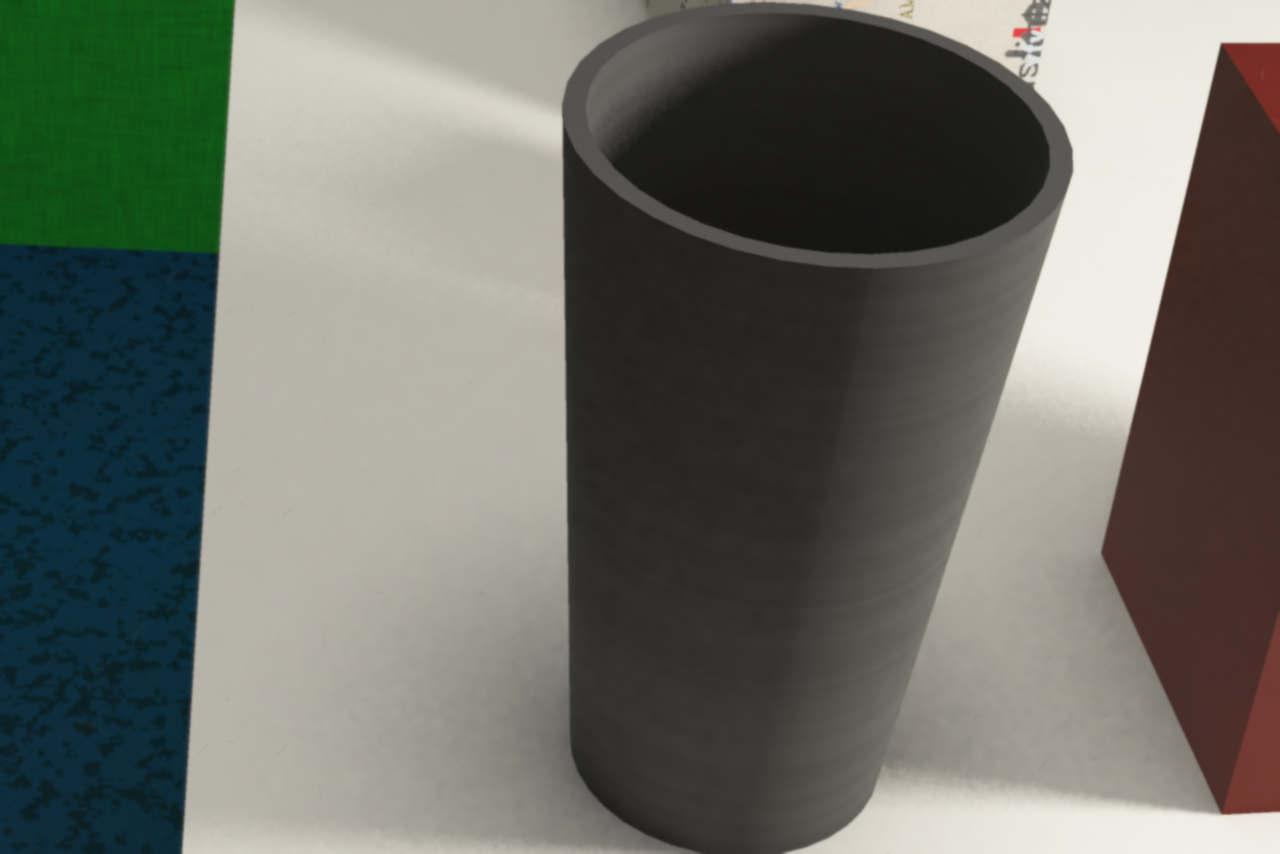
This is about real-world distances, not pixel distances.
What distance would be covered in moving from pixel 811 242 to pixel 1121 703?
9.2 cm

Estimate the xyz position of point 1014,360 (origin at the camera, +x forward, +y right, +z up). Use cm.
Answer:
(54.3, 6.6, 1.2)

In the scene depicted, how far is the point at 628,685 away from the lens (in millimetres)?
421

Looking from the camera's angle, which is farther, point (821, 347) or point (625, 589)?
point (625, 589)

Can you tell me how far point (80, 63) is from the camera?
1.226m

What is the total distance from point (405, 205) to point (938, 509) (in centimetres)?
18.9

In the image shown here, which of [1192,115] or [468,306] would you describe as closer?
[468,306]

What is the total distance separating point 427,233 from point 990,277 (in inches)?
7.90

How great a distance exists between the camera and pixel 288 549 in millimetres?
481

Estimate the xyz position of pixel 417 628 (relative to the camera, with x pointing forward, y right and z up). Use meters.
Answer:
(0.468, -0.034, -0.031)

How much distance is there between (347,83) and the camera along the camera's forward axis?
59.8 centimetres

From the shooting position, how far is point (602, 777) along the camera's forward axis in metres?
0.437

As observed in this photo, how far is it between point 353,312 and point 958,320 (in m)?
0.181

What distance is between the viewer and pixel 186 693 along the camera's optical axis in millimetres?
1060

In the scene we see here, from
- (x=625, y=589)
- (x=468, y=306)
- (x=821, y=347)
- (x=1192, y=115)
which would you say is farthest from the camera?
(x=1192, y=115)

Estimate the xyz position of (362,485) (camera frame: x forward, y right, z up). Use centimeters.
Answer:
(49.6, -4.5, -0.9)

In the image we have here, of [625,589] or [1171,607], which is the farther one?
[1171,607]

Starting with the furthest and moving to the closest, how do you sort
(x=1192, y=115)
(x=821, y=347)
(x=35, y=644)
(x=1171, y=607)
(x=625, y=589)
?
(x=35, y=644), (x=1192, y=115), (x=1171, y=607), (x=625, y=589), (x=821, y=347)

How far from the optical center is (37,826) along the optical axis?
39.42 inches

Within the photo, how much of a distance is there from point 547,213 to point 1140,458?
0.136 meters

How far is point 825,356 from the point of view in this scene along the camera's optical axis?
0.374 metres

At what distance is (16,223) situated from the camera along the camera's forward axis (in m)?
1.267
